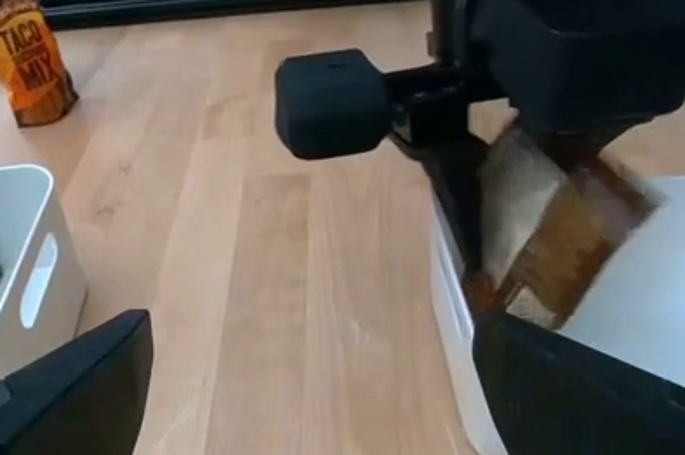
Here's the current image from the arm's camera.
Q: If the gripper moves 170 millimetres in the direction it points, is it still short of the small brown-orange packet at <562, 240>, or not? Answer yes or no.
A: No.
Q: Determine the left-right offset of the small brown-orange packet at <562, 240> from the fingertips. [millimetres]
A: 101 to the right
